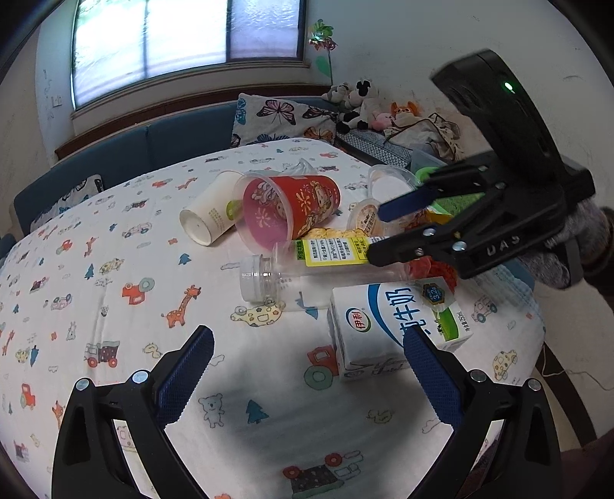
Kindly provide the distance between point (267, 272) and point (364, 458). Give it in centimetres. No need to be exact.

16

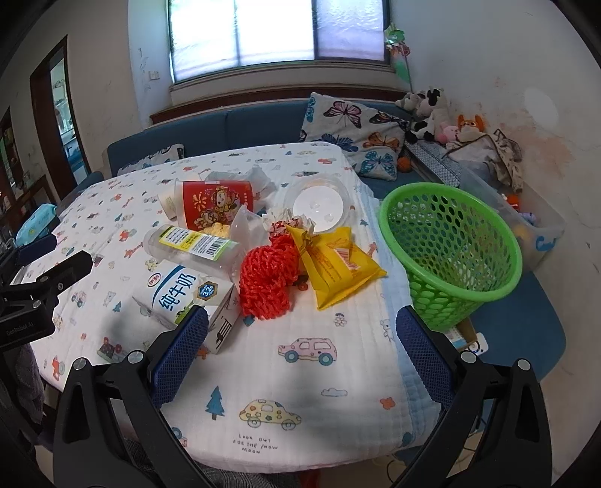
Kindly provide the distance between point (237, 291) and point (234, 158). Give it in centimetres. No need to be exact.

46

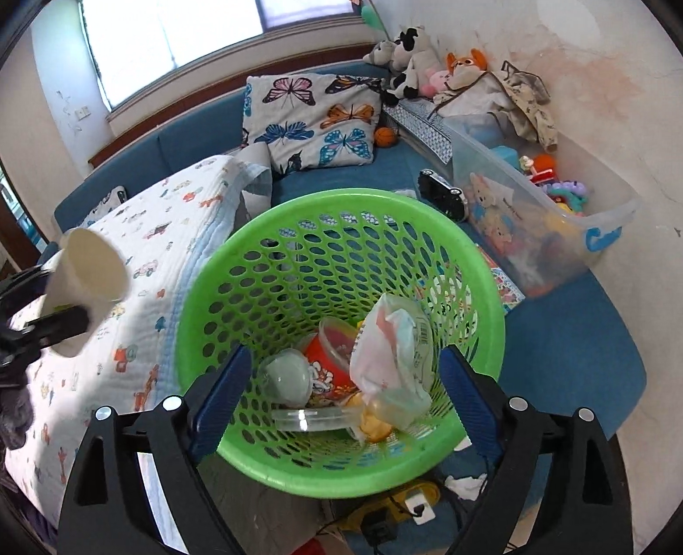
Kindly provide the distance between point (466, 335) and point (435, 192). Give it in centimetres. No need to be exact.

56

